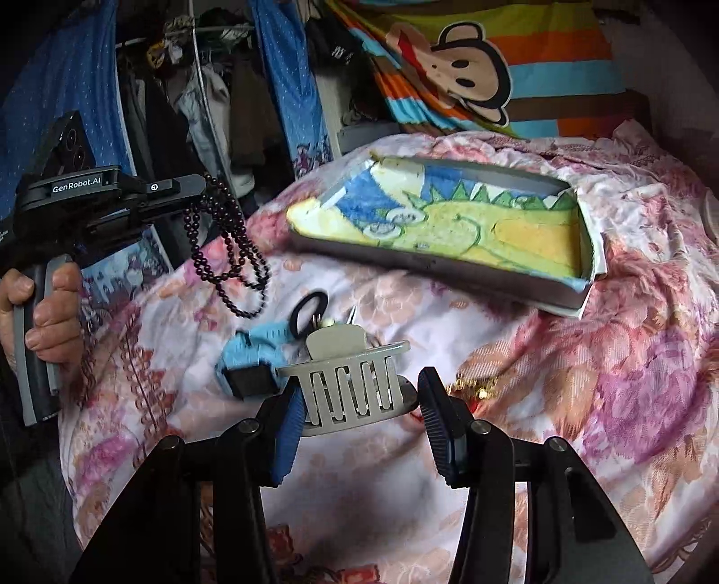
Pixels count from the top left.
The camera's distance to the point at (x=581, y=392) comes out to thirteen centimetres.
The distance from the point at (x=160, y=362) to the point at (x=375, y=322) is twenty-four centimetres.
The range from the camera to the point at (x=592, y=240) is twenty-one centimetres.
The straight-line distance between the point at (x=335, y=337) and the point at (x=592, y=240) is twenty-nine centimetres.
